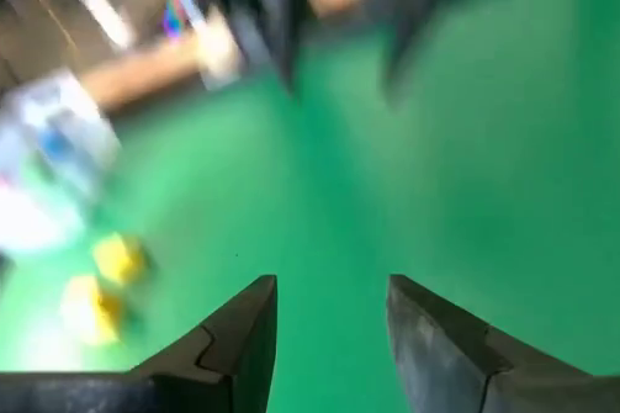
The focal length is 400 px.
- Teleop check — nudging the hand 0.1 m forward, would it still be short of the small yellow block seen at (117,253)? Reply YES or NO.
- YES
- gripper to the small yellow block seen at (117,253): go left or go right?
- My answer: left.
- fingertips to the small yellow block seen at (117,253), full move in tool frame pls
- It's 0.178 m to the left, 0.093 m down and 0.237 m forward.
